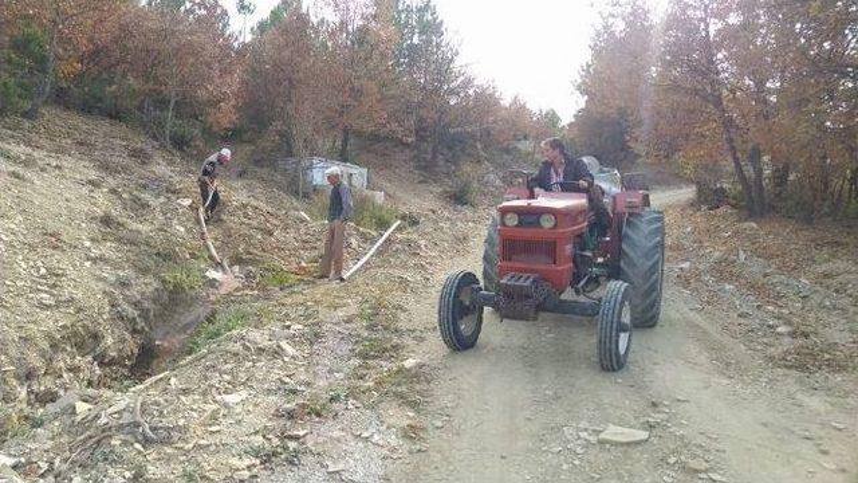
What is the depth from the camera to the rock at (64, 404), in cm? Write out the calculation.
Opposite edges: (47, 413), (79, 395)
Physical size parallel to the image plane ~ 28.0 cm
Size in pixels = sqrt((79 - 47)**2 + (413 - 395)**2) = 37 px
Focal length ~ 660 px
Distance = focal length * physical size / size in pixels = 660 * 28.0 / 37 = 499.5 cm
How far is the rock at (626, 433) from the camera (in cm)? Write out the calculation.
Opposite edges: (600, 432), (647, 440)
Physical size parallel to the image plane ~ 32.5 cm
Size in pixels = sqrt((647 - 600)**2 + (440 - 432)**2) = 48 px
Distance = focal length * physical size / size in pixels = 660 * 32.5 / 48 = 446.9 cm
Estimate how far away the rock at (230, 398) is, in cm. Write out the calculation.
Opposite edges: (216, 400), (249, 395)
Physical size parallel to the image plane ~ 24.0 cm
Size in pixels = sqrt((249 - 216)**2 + (400 - 395)**2) = 33 px
Distance = focal length * physical size / size in pixels = 660 * 24.0 / 33 = 480.0 cm
